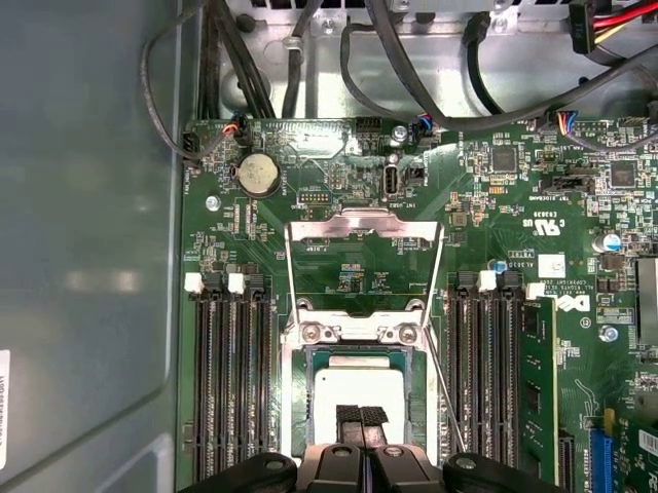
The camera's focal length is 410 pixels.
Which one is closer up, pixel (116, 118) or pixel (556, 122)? pixel (116, 118)
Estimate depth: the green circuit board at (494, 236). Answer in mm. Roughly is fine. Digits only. 201
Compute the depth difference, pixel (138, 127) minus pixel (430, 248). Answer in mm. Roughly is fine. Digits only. -32
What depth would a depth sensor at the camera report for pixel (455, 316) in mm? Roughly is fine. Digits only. 196
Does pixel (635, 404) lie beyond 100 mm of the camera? yes
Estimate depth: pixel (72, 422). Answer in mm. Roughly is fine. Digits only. 129
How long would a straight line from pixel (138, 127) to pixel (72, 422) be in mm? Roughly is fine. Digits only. 114
